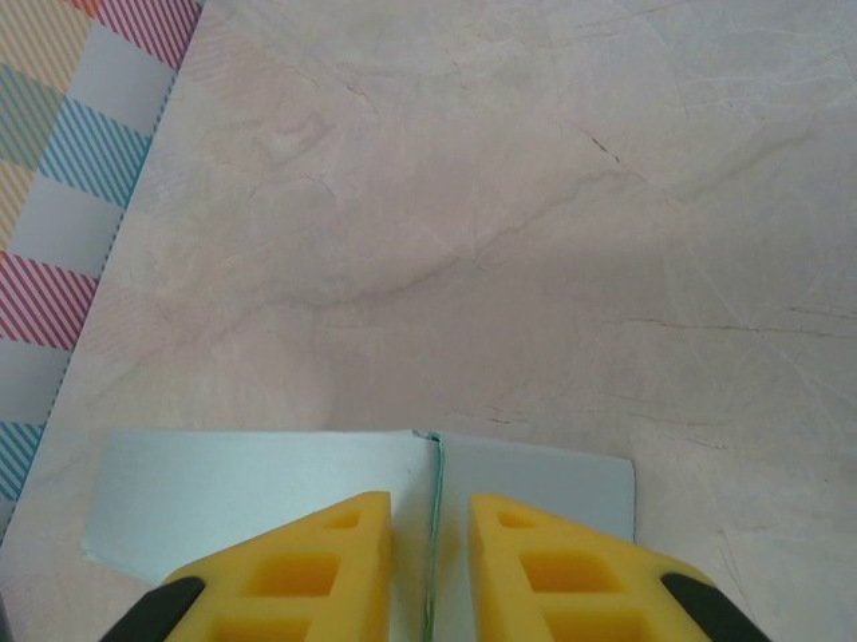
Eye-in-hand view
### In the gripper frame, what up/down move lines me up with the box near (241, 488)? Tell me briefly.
You'd move 0.9 inches down.

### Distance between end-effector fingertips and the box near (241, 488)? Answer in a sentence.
The gap from the gripper tips to the box near (241, 488) is around 2.4 inches.

